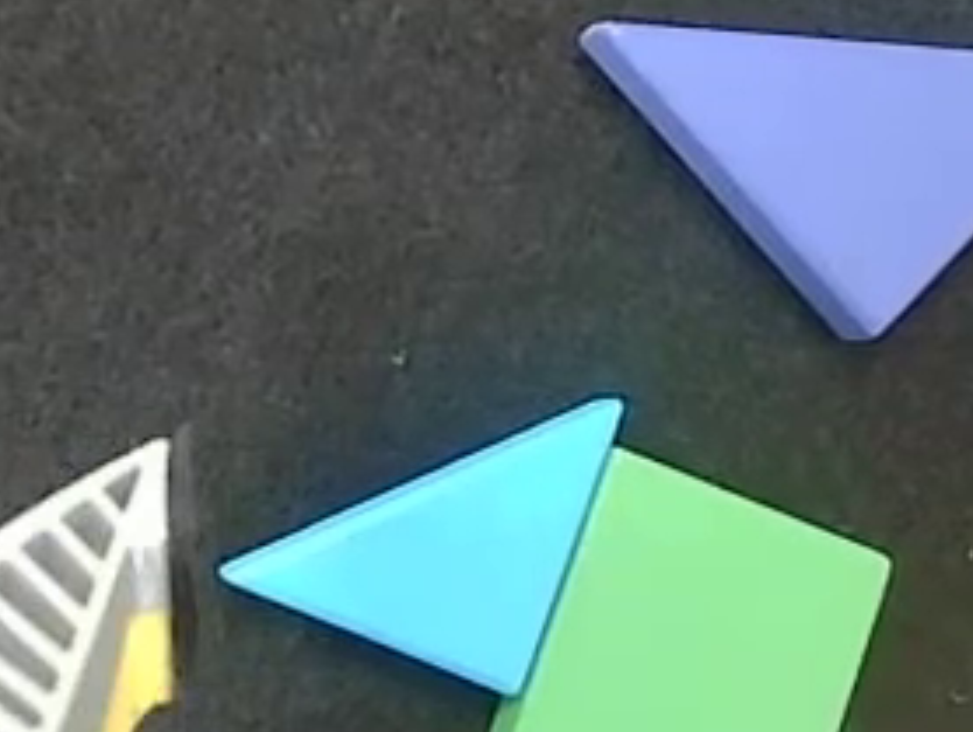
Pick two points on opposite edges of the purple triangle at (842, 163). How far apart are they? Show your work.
Real span ≈ 3.2 cm
Edge pixels: (830, 325), (853, 39)
Span in the image = √((853 − 830)² + (325 − 39)²) = 287 px
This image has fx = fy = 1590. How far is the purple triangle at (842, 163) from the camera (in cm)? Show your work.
Distance from the camera = focal length × real span / span in the image = 1590 × 3.2 / 287 = 17.7 cm
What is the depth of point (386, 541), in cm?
16.5
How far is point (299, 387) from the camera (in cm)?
17.4
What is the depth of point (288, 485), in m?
0.173
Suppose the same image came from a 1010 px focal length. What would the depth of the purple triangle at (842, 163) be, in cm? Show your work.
Distance from the camera = focal length × real span / span in the image = 1010 × 3.2 / 287 = 11.3 cm
